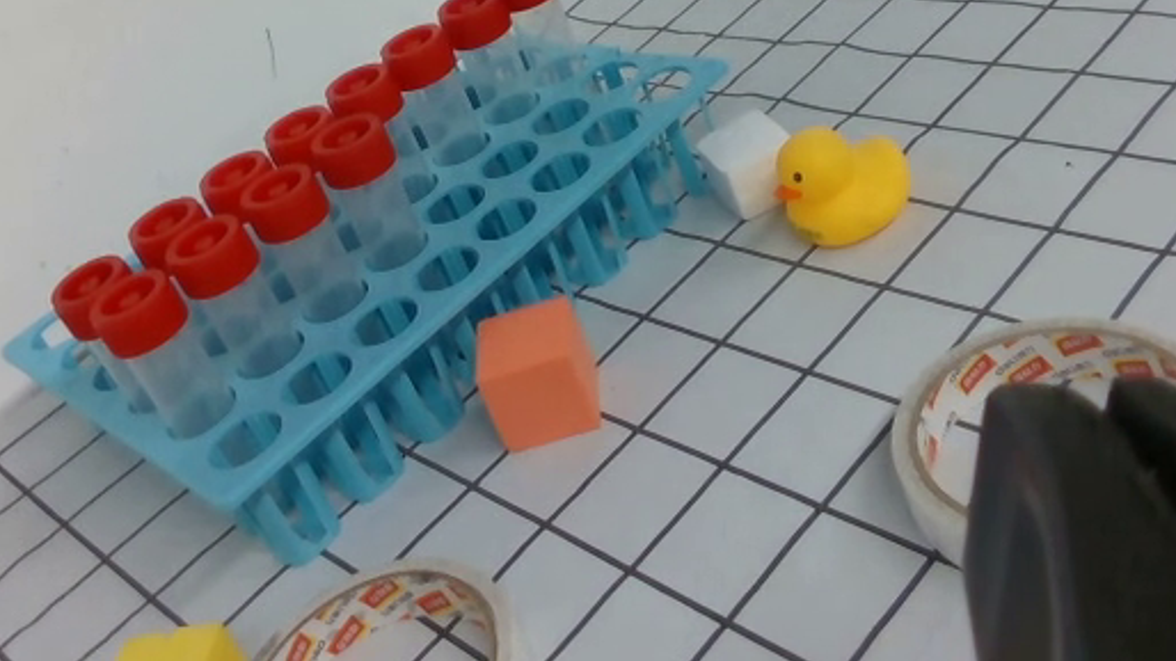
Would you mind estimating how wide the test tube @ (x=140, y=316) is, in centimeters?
Around 2.3 centimeters across.

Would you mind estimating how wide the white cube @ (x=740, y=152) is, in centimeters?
Around 3.6 centimeters across.

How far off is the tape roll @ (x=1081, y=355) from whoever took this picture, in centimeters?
41.8 centimeters or so.

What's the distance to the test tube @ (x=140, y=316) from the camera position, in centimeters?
Depth: 46.0 centimeters.

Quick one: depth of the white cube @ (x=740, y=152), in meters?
About 0.558 meters.

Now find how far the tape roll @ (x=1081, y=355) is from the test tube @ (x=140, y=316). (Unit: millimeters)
296 millimeters

